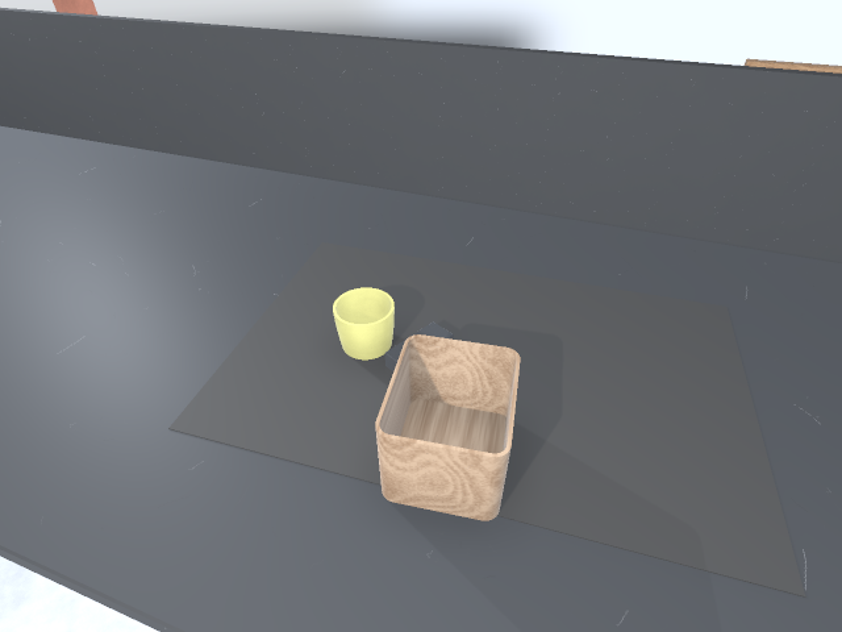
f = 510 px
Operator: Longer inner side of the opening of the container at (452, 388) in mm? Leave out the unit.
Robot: 104
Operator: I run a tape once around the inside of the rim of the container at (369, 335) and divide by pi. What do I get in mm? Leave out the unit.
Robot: 57
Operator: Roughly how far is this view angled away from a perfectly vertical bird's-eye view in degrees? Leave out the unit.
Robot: 50
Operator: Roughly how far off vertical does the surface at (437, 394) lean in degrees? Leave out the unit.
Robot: 0
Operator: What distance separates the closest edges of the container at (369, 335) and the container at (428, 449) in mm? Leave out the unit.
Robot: 67
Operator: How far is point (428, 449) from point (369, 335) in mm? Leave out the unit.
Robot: 180
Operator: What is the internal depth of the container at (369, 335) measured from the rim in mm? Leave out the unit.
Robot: 49
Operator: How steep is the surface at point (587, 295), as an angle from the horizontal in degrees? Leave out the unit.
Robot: 0
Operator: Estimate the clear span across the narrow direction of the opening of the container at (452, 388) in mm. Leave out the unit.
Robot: 92
